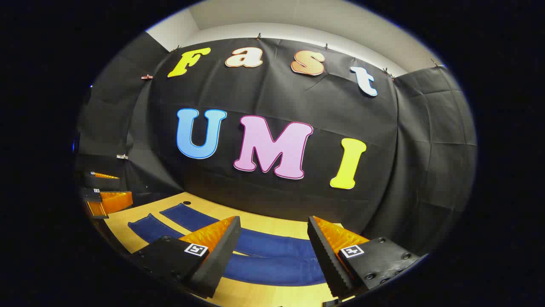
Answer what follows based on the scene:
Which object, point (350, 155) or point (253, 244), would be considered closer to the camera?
point (253, 244)

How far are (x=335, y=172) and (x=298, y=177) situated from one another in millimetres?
206

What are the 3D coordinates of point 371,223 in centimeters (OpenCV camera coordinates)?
(74.5, 57.3, 71.8)

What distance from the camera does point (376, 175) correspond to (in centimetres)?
67.4

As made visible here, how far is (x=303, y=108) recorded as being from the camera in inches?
25.31

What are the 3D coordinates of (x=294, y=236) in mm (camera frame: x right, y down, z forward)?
(105, 454, 576)

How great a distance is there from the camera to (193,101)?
0.655m

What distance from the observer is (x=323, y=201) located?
0.697m

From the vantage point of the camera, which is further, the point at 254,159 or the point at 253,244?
the point at 254,159

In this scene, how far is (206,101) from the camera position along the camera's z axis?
665 millimetres

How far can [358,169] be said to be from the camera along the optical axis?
665 mm

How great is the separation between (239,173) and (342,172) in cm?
54.5

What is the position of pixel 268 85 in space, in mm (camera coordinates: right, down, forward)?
(-26, -443, 652)

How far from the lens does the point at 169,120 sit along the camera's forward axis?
26.11 inches

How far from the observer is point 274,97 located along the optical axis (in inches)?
25.43

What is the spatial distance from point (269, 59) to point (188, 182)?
3.416 feet

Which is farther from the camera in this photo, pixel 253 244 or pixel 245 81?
pixel 245 81

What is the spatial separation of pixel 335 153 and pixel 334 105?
291 mm

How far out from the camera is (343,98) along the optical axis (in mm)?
641

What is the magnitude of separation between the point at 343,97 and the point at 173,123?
103.1cm

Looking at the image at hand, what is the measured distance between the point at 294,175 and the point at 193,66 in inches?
42.17
